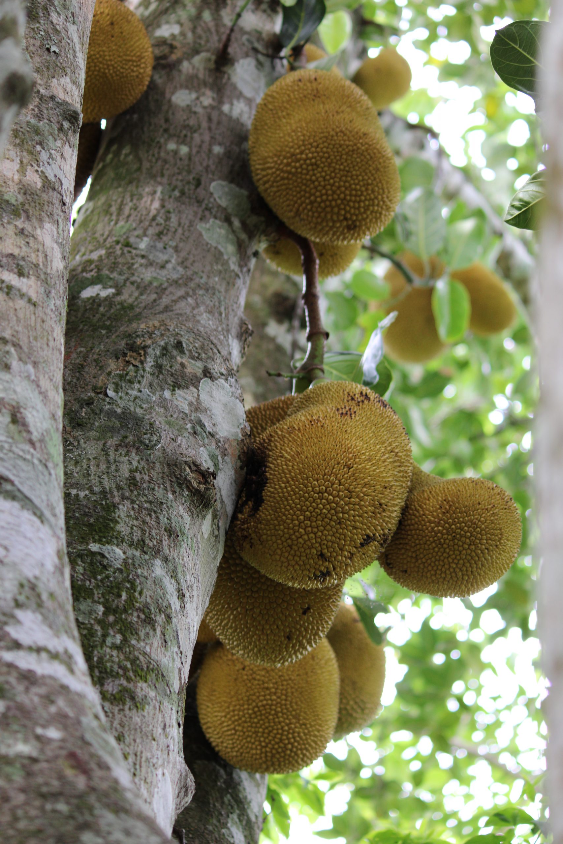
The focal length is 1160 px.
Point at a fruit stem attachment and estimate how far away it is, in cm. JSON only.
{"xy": [311, 313], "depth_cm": 194.2}
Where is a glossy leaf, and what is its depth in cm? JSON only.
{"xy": [527, 203], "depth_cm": 160.9}
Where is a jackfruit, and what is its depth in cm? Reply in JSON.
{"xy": [323, 488], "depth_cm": 150.6}
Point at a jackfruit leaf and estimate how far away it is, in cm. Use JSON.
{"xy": [518, 54], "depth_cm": 162.9}
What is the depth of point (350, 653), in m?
2.050
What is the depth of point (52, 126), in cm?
131.4
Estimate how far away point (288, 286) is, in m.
2.445
